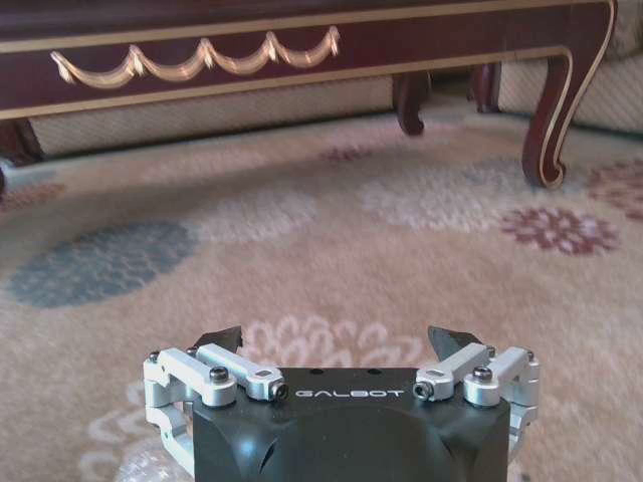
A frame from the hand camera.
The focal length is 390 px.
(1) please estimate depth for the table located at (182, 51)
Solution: 0.63 metres.
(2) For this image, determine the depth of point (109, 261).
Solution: 0.81 metres.
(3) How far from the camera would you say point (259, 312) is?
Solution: 0.61 metres.
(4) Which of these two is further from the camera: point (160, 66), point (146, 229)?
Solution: Point (146, 229).
